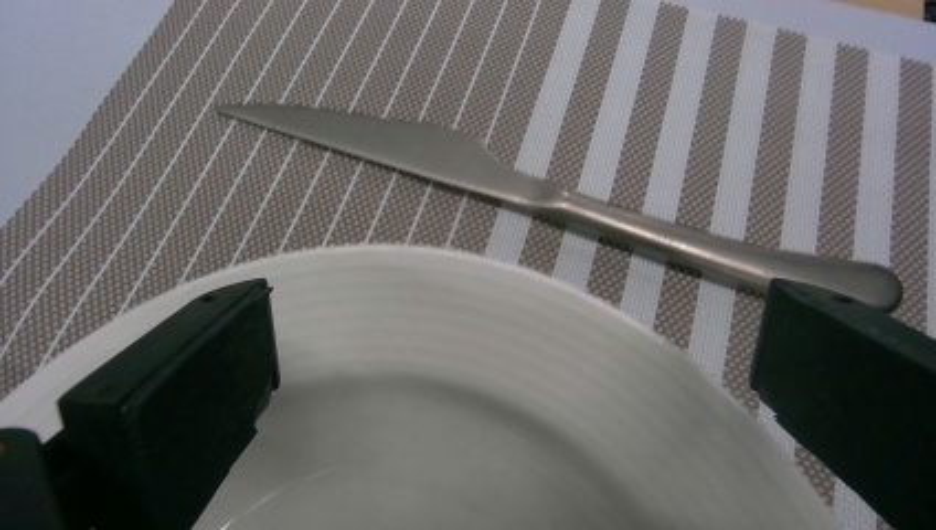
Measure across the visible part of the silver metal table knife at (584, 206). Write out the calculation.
Real size ≈ 21.9 cm
Edge pixels: (262, 104), (898, 306)
Size in pixels = sqrt((898 - 262)^2 + (306 - 104)^2) = 667 px
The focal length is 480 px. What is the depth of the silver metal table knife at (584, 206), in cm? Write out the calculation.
Distance = focal length * real size / size in pixels = 480 * 21.9 / 667 = 15.8 cm
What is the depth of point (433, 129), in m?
0.172
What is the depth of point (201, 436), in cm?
6.7
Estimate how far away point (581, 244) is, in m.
0.157
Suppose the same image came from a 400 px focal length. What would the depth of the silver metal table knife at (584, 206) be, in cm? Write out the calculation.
Distance = focal length * real size / size in pixels = 400 * 21.9 / 667 = 13.1 cm
